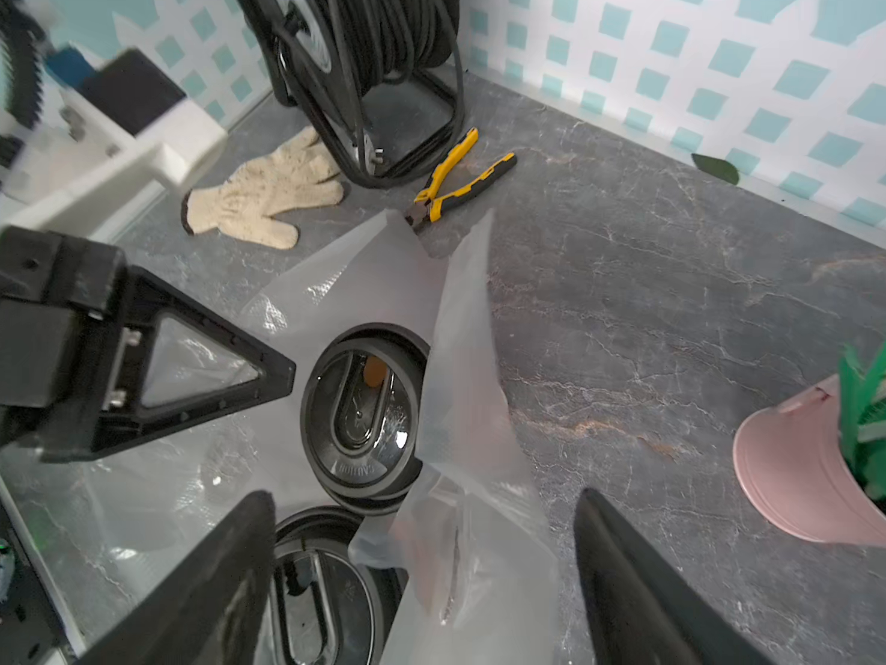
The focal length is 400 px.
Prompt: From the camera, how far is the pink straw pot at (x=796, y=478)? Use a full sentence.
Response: The depth of the pink straw pot at (x=796, y=478) is 26.5 centimetres.

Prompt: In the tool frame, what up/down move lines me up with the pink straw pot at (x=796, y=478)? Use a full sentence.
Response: The up/down move of the end effector in its own frame that lines it up with the pink straw pot at (x=796, y=478) is 13.2 centimetres down.

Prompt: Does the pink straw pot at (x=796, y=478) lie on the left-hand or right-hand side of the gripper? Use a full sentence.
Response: To grasp the pink straw pot at (x=796, y=478), the jaws have to slide right.

